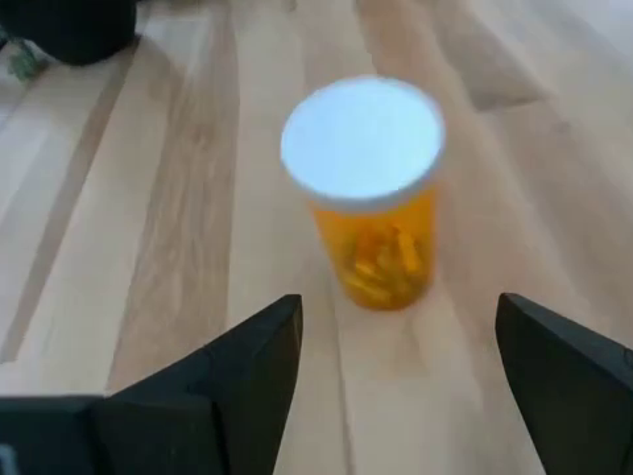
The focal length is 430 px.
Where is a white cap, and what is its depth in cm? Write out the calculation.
Position in the image: (363, 131)
Opposite edges: (281, 143), (442, 143)
Span in the image = 442 − 281 = 161 px
Real span ≈ 4.6 cm
Distance = focal length × real span ÷ span in the image = 430 × 4.6 ÷ 161 = 12.3 cm
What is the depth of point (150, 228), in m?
0.210
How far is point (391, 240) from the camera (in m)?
0.128
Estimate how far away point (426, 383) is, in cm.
14.2
